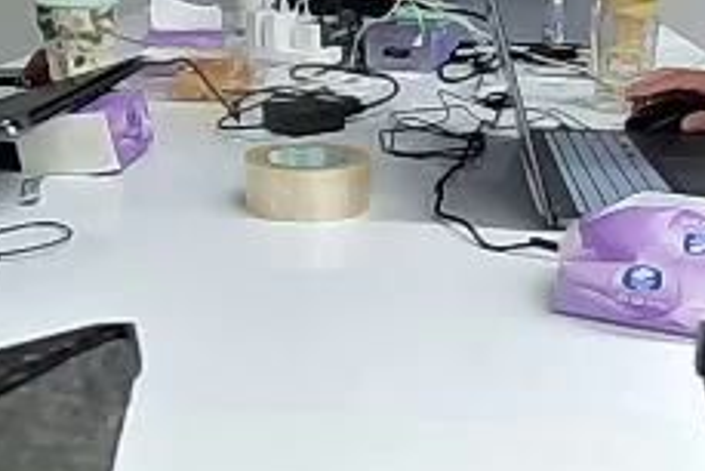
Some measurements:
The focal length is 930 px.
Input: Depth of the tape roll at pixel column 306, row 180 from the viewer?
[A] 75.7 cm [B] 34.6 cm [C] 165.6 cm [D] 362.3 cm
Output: A
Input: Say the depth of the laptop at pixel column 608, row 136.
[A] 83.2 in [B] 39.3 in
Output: B
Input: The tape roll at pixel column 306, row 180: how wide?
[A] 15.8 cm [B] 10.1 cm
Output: B
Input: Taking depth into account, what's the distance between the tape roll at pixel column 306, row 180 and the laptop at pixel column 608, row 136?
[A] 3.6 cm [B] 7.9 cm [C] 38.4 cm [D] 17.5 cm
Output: C
